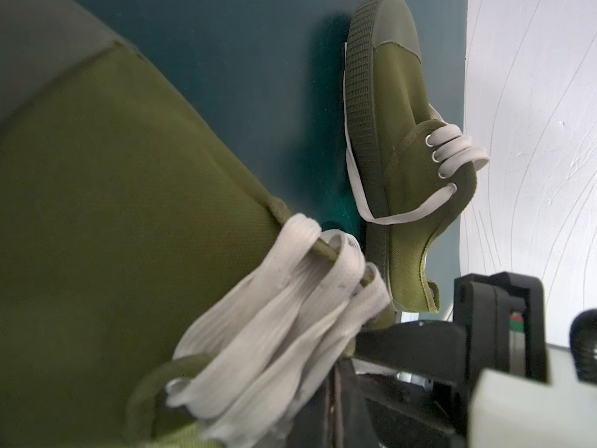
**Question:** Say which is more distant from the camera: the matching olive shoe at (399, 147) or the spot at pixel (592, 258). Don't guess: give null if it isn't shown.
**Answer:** The spot at pixel (592, 258).

